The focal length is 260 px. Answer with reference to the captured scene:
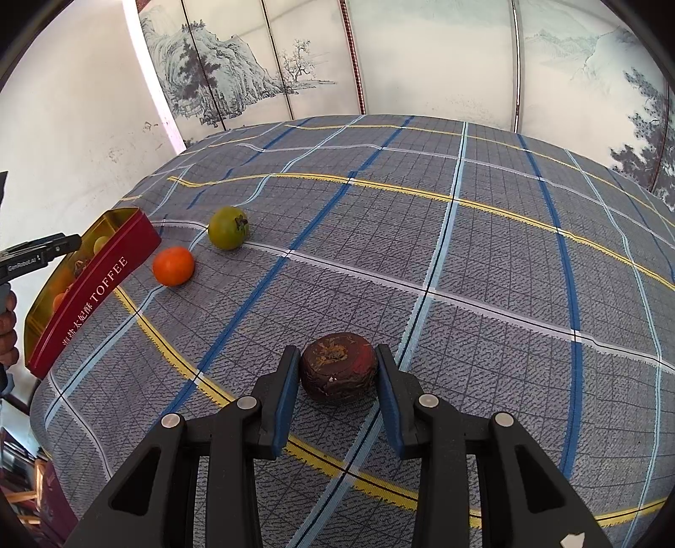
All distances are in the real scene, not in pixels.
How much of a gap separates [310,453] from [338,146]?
360 mm

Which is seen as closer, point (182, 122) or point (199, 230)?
point (199, 230)

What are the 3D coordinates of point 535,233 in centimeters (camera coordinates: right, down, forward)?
(16.5, -4.4, 16.5)

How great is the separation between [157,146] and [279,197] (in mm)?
1841

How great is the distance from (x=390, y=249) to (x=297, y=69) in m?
1.069

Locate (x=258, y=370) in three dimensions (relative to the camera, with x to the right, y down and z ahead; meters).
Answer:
(-0.043, 0.046, 0.135)

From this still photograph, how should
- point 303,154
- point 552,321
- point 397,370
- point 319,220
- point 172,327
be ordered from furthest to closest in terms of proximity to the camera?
1. point 303,154
2. point 319,220
3. point 172,327
4. point 552,321
5. point 397,370

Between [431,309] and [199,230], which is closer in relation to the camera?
[431,309]

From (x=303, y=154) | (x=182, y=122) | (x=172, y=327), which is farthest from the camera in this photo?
(x=182, y=122)

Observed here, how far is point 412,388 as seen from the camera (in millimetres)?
83

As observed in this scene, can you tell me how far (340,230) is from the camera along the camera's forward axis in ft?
0.658

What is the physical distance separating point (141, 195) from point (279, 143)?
0.345 meters

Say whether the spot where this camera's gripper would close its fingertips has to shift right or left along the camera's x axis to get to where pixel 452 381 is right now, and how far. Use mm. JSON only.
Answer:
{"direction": "right", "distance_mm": 56}

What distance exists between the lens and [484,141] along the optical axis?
299 millimetres

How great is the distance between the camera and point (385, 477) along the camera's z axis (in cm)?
9.0

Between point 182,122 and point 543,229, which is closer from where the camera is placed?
point 543,229

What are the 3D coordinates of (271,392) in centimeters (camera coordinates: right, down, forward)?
(-2.2, 3.5, 8.0)

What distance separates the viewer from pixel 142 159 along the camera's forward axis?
1.252 meters

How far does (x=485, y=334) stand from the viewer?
0.124 meters

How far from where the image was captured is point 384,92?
2.078 ft

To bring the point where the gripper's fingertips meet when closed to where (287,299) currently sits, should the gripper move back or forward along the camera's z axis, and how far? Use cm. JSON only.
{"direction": "forward", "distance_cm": 3.4}

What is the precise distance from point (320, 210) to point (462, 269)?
0.131 metres

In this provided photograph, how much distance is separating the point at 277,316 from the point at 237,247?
0.295ft

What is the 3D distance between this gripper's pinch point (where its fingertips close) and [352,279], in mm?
56

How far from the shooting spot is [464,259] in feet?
0.529

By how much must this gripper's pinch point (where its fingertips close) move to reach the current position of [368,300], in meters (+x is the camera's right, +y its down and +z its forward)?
(0.018, -0.028, 0.024)

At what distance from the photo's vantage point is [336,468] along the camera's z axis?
96 mm
